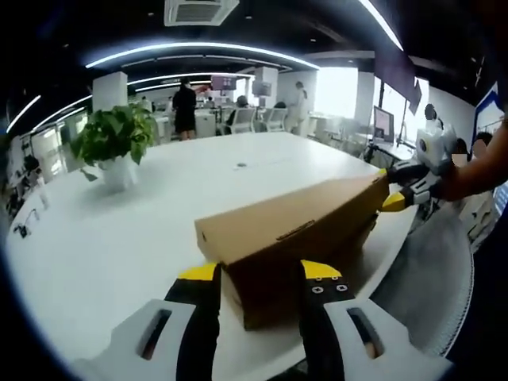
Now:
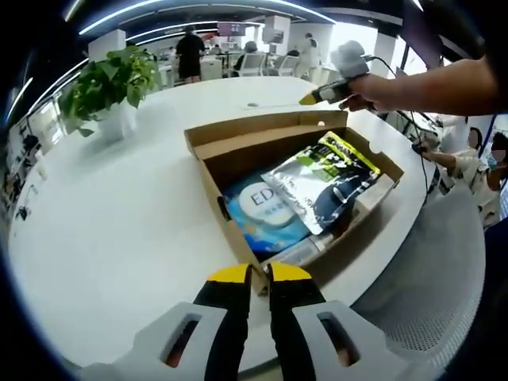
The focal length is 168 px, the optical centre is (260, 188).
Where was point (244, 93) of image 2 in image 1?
[235, 152]
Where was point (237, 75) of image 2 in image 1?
[229, 130]
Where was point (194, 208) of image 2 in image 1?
[191, 258]
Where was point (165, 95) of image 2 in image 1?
[163, 150]
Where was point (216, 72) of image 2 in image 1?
[210, 127]
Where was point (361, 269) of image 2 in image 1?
hidden
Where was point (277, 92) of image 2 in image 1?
[265, 150]
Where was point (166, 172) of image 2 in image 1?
[166, 226]
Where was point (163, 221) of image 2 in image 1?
[164, 268]
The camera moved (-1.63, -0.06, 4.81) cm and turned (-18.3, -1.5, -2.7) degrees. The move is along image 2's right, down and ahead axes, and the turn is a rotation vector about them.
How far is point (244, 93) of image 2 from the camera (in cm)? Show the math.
Same point in image 1: (235, 152)
Lens distortion: too large to triangulate
Depth ≈ 66.0 cm
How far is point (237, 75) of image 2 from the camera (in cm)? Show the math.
Same point in image 1: (229, 130)
Lens distortion: too large to triangulate
Depth ≈ 225.9 cm
